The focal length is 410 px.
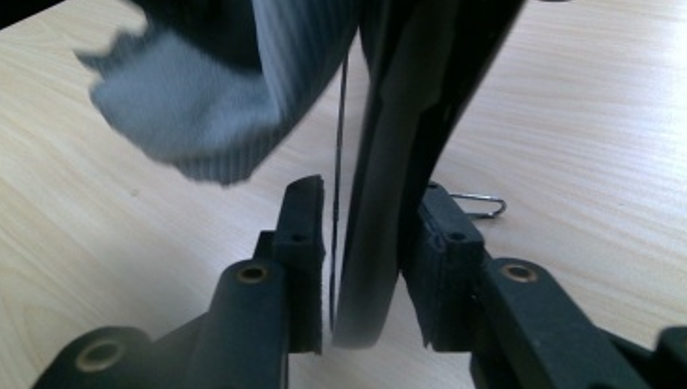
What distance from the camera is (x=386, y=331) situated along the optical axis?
0.581ft

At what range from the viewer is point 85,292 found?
206 mm

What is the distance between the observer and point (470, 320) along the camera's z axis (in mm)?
77

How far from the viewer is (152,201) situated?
0.245 m

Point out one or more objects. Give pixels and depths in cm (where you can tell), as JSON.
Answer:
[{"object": "cloth", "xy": [201, 118], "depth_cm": 9.9}, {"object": "small wire clip", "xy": [476, 206]}]

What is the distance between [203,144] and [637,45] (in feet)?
1.070

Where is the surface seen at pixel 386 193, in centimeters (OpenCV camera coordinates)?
(0.7, 0.0, 7.1)

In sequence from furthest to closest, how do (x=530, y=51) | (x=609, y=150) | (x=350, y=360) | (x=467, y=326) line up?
(x=530, y=51) > (x=609, y=150) > (x=350, y=360) > (x=467, y=326)

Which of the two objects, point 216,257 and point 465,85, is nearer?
point 465,85

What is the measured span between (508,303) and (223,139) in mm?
72

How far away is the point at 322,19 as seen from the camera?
0.255 feet

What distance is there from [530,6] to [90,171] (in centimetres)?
37.4

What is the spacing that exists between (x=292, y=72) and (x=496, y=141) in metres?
0.193

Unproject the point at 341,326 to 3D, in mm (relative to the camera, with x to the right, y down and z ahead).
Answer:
(-1, 32, 99)

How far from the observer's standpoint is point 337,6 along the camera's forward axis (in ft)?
0.254

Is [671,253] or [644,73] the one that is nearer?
[671,253]

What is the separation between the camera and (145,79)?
0.320 feet

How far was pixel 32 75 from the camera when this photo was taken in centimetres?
38.0
